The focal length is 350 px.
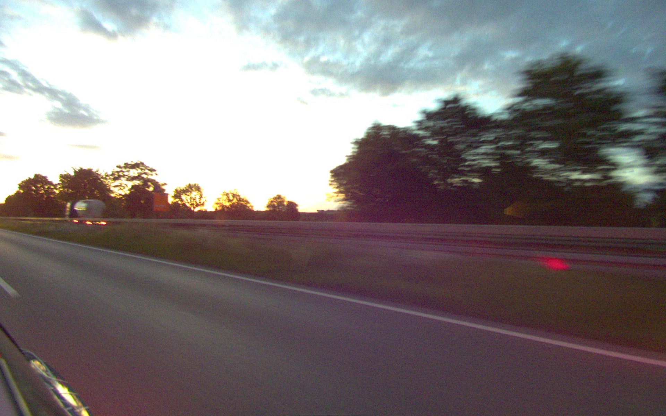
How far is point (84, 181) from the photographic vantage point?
215 feet

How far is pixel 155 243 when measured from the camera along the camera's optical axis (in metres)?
13.8

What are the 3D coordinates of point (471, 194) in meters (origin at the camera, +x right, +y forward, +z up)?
(8.43, 20.30, 0.69)

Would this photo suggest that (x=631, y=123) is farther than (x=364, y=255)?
Yes

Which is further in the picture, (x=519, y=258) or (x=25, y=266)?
(x=25, y=266)

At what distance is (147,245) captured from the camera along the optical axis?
13525 millimetres

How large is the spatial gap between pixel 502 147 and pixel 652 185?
6.60m

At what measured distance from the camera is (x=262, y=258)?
10.1 meters

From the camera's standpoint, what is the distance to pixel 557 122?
1615cm

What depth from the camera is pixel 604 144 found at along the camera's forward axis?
15.0 metres

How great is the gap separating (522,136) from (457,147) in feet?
13.4

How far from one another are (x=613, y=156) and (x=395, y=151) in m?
11.5

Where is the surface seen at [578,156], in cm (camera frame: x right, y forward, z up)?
(1176, 1623, 228)

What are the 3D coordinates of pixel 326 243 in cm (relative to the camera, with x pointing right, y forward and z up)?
(-4, 1012, -106)

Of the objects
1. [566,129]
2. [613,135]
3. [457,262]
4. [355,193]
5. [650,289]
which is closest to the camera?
[650,289]

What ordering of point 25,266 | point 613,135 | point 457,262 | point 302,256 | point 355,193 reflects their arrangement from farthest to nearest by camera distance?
point 355,193
point 613,135
point 25,266
point 302,256
point 457,262

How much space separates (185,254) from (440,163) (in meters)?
16.7

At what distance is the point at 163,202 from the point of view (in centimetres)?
4747

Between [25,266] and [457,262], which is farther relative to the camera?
[25,266]

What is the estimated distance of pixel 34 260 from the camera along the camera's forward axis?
37.6 feet

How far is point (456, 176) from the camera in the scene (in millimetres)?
20418

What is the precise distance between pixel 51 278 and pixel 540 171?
2048 cm

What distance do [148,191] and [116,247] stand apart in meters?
42.7
